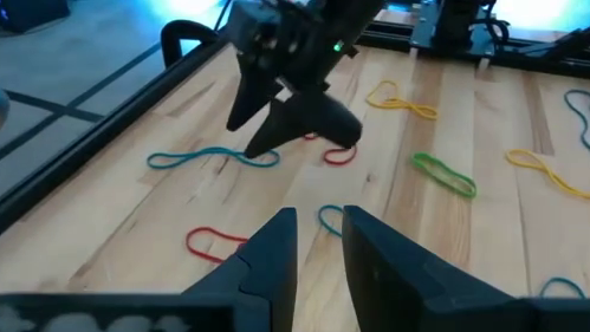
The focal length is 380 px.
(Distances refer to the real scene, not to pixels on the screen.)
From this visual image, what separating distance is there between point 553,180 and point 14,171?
6.202 ft

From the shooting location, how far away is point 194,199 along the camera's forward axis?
379mm

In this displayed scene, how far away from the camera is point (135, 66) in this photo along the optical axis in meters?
2.324

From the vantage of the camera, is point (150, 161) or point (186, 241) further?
point (150, 161)

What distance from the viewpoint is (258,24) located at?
0.290 meters

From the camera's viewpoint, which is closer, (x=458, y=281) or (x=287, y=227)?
(x=458, y=281)

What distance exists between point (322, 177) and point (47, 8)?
10.815 ft

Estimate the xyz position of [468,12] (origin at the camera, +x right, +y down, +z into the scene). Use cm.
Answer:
(25.8, -22.9, 56.6)

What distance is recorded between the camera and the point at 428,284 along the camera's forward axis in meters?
0.064

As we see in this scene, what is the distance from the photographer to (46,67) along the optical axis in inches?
90.49

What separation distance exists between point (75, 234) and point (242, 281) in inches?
13.44

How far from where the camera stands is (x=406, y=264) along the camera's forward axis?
0.236 ft

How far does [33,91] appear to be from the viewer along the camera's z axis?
2.079m

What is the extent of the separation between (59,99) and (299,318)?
7.224ft

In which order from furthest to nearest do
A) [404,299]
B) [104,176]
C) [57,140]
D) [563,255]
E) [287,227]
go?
[57,140] → [104,176] → [563,255] → [287,227] → [404,299]

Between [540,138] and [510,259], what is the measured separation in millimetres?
200

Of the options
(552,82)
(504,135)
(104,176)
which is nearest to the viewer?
(104,176)

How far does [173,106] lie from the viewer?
19.92 inches

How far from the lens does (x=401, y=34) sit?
2.155ft

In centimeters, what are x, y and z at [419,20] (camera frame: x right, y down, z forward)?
(21.8, -25.6, 67.0)

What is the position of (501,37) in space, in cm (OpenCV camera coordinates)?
(33.1, -20.6, 61.0)

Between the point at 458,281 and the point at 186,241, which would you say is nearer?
the point at 458,281

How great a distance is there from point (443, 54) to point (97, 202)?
532 millimetres
